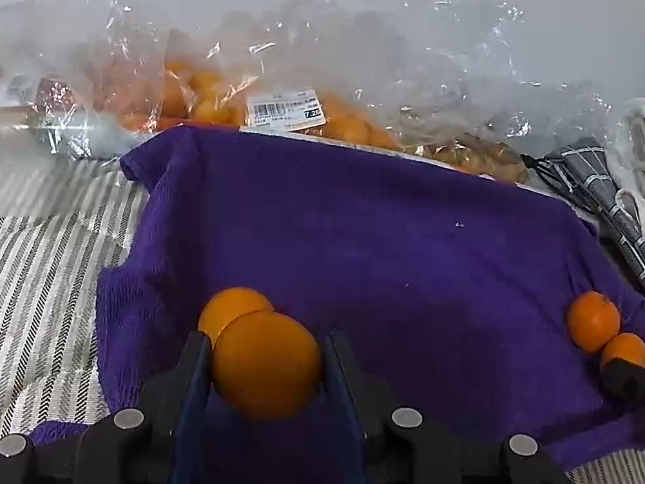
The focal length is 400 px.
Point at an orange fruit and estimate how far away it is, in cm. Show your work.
Position in the image: (267, 366)
Endpoints: (222, 330), (309, 399)
Size in pixels = sqrt((309 - 222)**2 + (399 - 330)**2) = 111 px
True size ~ 3.2 cm
Depth = focal length * true size / size in pixels = 400 * 3.2 / 111 = 11.5 cm
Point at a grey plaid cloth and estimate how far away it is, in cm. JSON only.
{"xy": [575, 171], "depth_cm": 32.1}
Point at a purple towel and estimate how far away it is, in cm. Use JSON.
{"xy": [450, 279], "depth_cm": 22.4}
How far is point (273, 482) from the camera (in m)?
0.124
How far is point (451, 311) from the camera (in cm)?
20.5
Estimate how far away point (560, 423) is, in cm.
15.4
